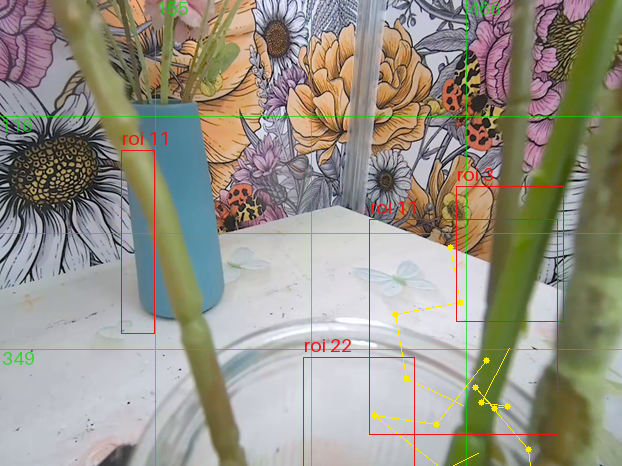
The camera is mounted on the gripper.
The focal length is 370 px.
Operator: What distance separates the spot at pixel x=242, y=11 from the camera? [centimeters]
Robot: Approximately 60.5 cm.
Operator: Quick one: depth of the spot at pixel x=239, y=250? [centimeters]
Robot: Approximately 60.0 cm.
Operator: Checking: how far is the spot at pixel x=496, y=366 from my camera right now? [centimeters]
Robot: Approximately 6.2 cm.
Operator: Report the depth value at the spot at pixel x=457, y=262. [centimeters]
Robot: Approximately 60.1 cm.
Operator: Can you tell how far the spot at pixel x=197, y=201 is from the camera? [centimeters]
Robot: Approximately 39.2 cm.
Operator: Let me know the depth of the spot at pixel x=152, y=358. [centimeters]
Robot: Approximately 36.3 cm.
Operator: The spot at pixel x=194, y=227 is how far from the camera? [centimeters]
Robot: Approximately 39.6 cm.
